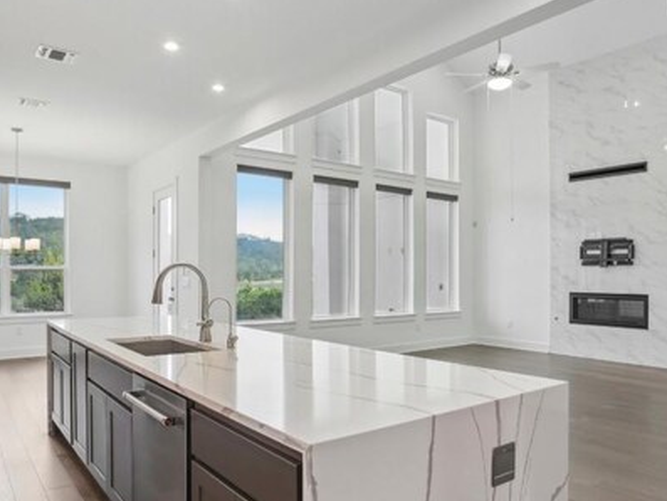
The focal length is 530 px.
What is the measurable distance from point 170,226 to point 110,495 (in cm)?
482

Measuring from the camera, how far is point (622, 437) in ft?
12.8

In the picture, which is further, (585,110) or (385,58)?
(585,110)

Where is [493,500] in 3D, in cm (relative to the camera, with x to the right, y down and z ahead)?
(45, 71, 150)

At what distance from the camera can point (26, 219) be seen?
294 inches

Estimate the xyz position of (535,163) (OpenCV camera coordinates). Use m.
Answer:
(3.12, -1.32, 8.56)

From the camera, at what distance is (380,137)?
8380 millimetres

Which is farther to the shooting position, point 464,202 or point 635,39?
point 464,202

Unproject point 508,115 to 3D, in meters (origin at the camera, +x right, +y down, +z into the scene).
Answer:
(2.81, -2.17, 8.96)

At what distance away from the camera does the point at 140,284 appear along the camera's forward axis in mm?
7735

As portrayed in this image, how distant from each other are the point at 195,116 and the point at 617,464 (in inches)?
196

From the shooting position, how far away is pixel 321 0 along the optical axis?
3490 millimetres

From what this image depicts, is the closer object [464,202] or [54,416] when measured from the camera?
[54,416]

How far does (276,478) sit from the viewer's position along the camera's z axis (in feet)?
4.05

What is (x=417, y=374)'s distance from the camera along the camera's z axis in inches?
74.8

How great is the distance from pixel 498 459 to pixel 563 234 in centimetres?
719

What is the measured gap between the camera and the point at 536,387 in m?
1.69

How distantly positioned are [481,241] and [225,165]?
4.84 meters

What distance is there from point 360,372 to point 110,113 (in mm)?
4887

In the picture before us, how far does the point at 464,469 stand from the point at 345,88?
11.4ft

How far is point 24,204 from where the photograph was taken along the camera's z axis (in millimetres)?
7474

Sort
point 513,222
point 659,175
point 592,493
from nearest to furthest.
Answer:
point 592,493, point 659,175, point 513,222

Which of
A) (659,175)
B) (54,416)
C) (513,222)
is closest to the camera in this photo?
(54,416)
